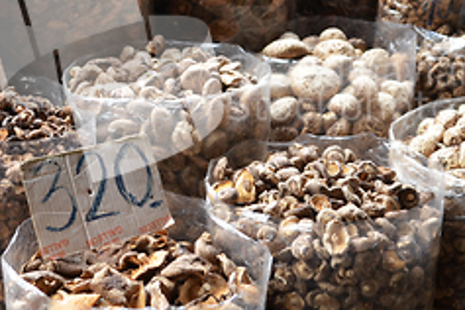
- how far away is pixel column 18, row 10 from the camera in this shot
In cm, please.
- roughly 177.3 cm
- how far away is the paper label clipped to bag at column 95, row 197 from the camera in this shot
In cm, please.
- roughly 153.2 cm
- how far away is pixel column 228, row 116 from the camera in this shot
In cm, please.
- roughly 166.8 cm
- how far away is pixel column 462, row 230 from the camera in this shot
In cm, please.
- roughly 157.6 cm
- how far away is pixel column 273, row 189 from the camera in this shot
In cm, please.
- roughly 156.0 cm
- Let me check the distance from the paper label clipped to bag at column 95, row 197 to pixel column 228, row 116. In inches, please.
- roughly 9.3 in
